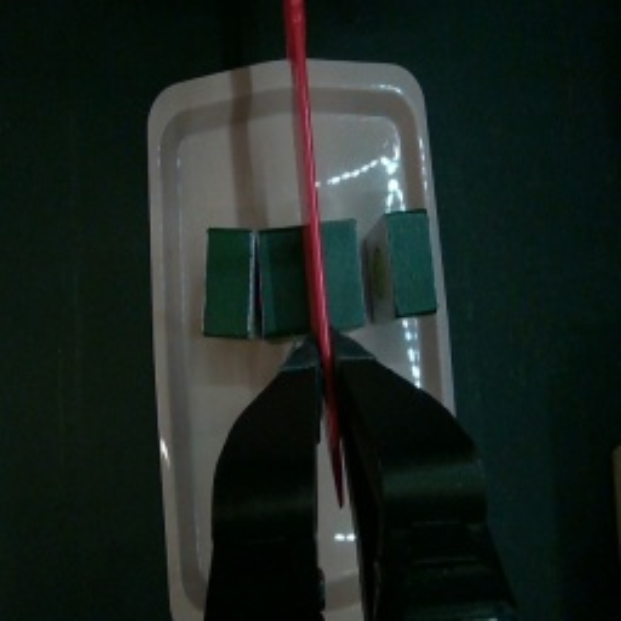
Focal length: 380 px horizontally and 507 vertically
Point x=513, y=248 sits 22 centimeters from the camera.
The depth at point x=466, y=139 is 23 centimeters.
The camera is separated from point x=394, y=81 by 22 centimeters.
From the viewpoint of this photo, point x=71, y=539 is 20 centimeters away.
The segment joining point x=513, y=248 and point x=394, y=81 has a length of 10 centimeters.
In this image, the depth of point x=556, y=132 is roughly 23 centimeters.
